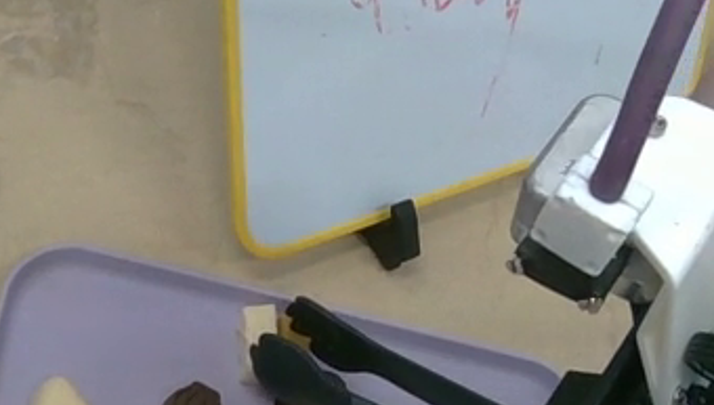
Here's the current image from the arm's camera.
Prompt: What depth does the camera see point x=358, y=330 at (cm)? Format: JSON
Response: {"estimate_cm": 41.8}

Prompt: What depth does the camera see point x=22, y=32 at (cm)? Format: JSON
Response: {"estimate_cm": 47.8}

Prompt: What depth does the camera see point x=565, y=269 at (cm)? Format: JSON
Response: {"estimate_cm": 22.4}

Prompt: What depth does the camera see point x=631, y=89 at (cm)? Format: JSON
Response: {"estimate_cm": 19.6}

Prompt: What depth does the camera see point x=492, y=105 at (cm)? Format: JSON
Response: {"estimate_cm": 50.5}

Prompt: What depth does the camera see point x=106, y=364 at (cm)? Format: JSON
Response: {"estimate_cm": 40.1}

